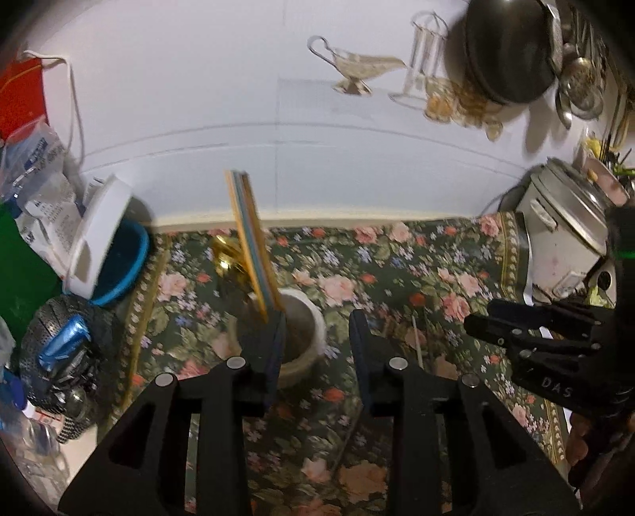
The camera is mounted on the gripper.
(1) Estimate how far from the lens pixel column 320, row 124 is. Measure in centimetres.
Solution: In this image, the depth of pixel column 320, row 124 is roughly 30.9 cm.
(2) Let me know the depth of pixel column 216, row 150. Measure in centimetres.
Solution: Pixel column 216, row 150 sits 31.2 cm from the camera.
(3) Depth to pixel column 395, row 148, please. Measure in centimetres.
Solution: From where the picture was taken, pixel column 395, row 148 is about 34.9 cm away.
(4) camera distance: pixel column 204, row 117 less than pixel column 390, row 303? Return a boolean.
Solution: True
